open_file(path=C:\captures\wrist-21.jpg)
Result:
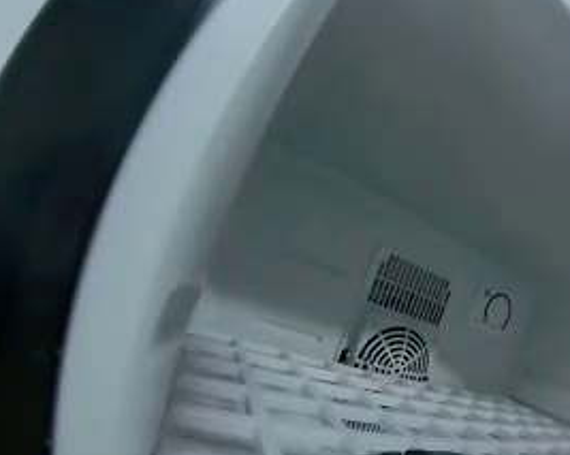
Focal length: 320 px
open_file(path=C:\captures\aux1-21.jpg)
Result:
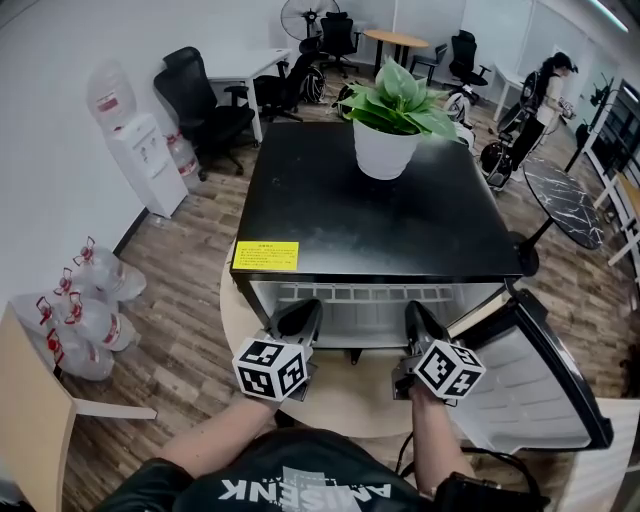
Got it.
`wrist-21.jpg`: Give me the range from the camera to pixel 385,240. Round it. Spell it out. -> Eleven inches.
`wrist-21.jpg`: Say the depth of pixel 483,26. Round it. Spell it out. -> Three inches.
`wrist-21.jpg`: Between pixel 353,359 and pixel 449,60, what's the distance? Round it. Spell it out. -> Nine inches.
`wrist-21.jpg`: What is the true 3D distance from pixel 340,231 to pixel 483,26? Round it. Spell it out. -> Eight inches.
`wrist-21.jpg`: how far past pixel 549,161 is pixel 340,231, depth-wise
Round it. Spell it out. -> Six inches.
